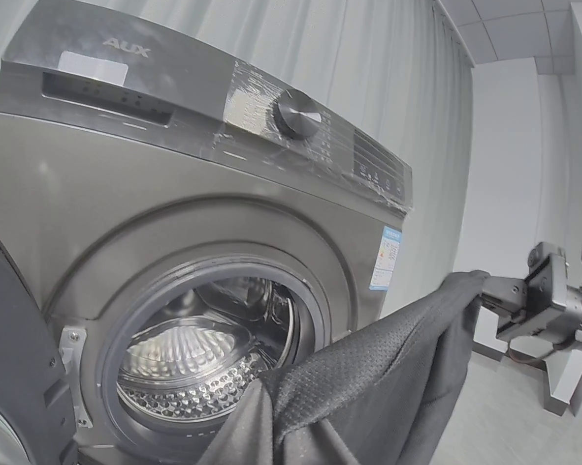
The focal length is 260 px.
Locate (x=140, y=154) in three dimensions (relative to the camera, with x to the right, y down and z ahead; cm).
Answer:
(-13.3, -7.2, 20.1)

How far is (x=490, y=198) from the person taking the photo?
2093 mm

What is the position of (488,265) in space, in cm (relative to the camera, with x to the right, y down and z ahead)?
(180.8, 27.7, 201.2)

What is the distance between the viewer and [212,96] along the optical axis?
0.23 meters

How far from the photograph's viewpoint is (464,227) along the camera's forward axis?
7.285ft

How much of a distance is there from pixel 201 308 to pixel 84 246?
0.41 metres

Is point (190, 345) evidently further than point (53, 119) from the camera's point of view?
Yes

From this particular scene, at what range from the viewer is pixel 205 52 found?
8.80 inches

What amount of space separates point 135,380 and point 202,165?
499 mm

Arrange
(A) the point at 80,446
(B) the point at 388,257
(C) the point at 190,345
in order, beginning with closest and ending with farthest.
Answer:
(A) the point at 80,446
(B) the point at 388,257
(C) the point at 190,345

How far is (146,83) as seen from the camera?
0.19 meters

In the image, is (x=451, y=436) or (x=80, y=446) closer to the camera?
(x=80, y=446)

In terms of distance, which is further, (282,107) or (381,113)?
(381,113)

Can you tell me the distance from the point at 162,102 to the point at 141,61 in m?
0.05

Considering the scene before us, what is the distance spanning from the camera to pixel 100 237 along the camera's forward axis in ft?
0.63

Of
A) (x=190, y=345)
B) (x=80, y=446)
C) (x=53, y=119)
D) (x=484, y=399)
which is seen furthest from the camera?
(x=484, y=399)

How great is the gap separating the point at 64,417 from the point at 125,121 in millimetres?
269

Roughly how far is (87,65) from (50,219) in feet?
0.45

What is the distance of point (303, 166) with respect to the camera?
30.5 centimetres

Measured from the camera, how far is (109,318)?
20.8 cm

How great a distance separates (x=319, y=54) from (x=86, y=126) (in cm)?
108.3

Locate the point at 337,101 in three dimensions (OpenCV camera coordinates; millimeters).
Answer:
(206, -576, 1050)

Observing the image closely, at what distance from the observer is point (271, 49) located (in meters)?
0.84
